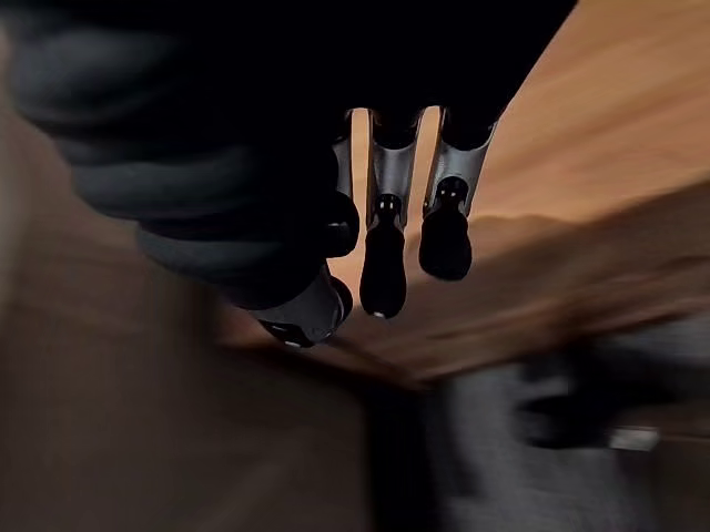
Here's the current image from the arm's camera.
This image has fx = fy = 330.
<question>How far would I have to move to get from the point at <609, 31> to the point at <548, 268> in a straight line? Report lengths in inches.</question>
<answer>5.7 in.</answer>
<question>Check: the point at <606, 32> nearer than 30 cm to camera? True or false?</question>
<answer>True.</answer>
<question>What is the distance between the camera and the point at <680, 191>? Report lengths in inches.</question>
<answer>6.1 in.</answer>
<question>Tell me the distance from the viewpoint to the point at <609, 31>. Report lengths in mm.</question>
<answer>195 mm.</answer>
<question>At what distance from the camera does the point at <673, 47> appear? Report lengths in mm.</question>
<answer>171 mm.</answer>
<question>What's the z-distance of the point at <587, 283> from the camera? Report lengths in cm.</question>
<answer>22.6 cm.</answer>
